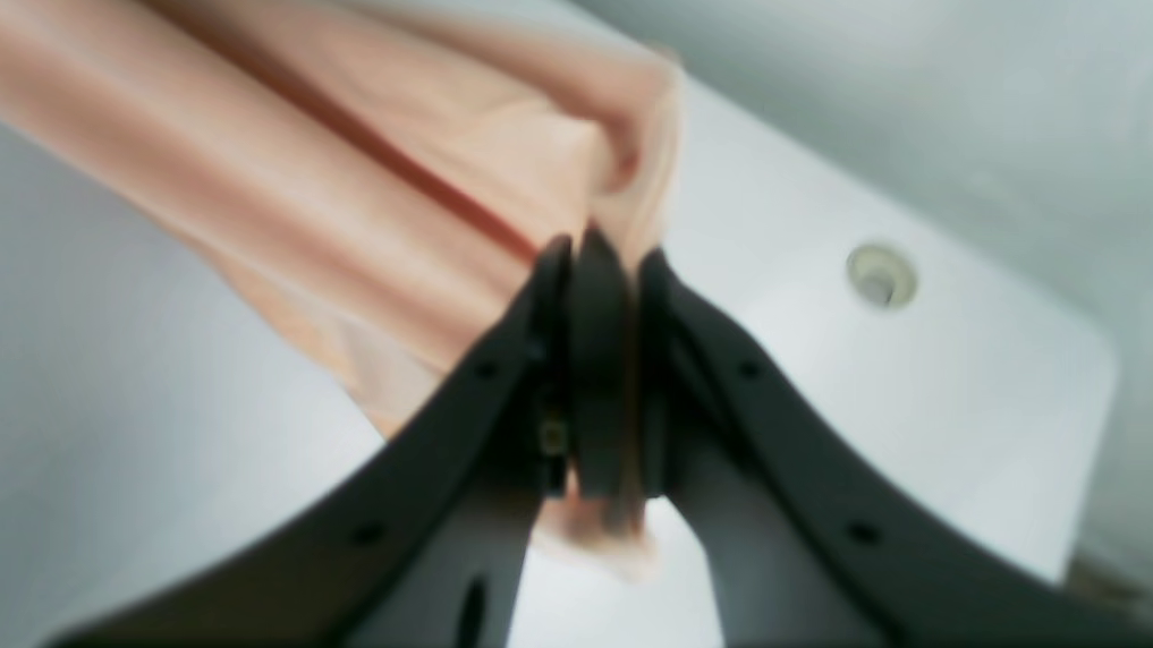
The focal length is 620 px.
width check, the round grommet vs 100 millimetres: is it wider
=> No
